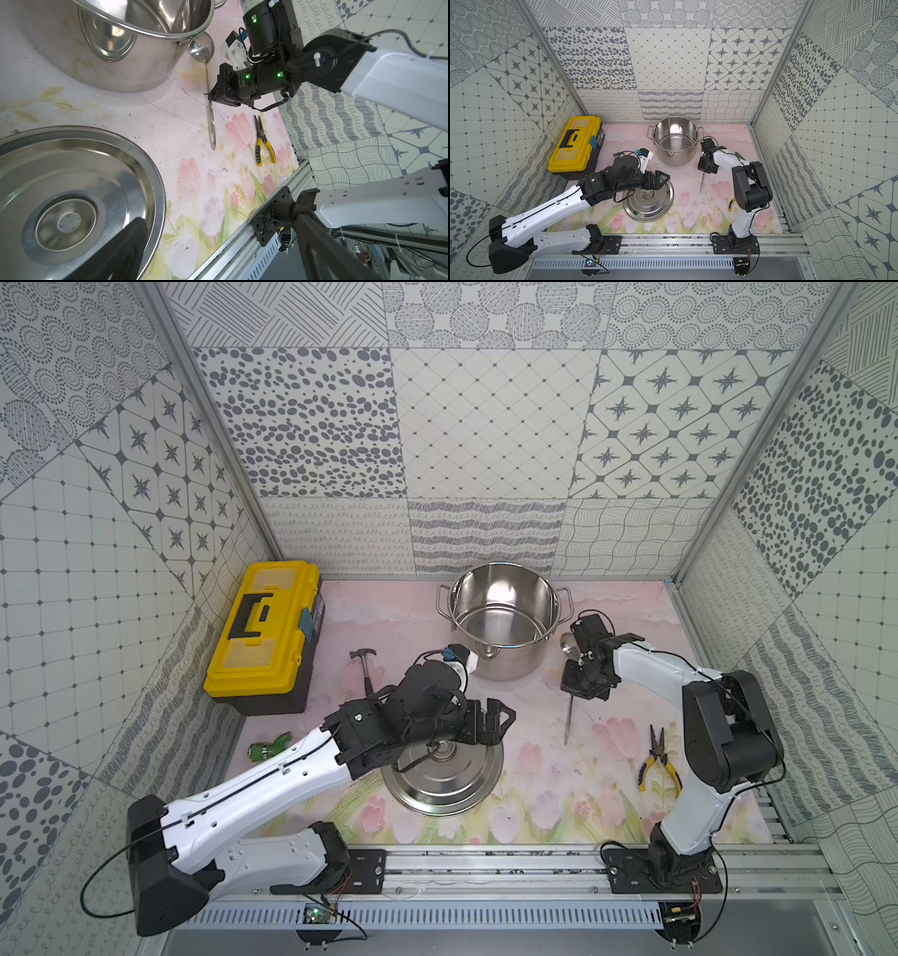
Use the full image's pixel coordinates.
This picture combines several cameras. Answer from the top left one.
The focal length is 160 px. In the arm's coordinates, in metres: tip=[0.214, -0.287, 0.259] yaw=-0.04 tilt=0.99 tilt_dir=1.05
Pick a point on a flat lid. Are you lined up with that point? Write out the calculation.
Flat lid: pixel (73, 193)
Where the gripper would land, going straight down: (142, 210)
Gap right in the picture ≈ -0.098 m
Gap up in the picture ≈ 0.022 m
Picture right, in the arm's axes = (cos(yaw), sin(yaw)) = (cos(-0.04), sin(-0.04)) = (0.999, -0.040)
Picture up, in the arm's axes = (-sin(yaw), cos(yaw)) = (0.040, 0.999)
Move = gap right × picture right + gap up × picture up = -0.098 × (0.999, -0.040) + 0.022 × (0.040, 0.999) = (-0.097, 0.026) m
New position = tip + move = (0.214, -0.287) + (-0.097, 0.026) = (0.117, -0.261) m
Length of the move = √((-0.097)² + 0.026²) = 0.100 m
Lined up (within 0.02 m)? 0.100 ≥ 0.02, so no
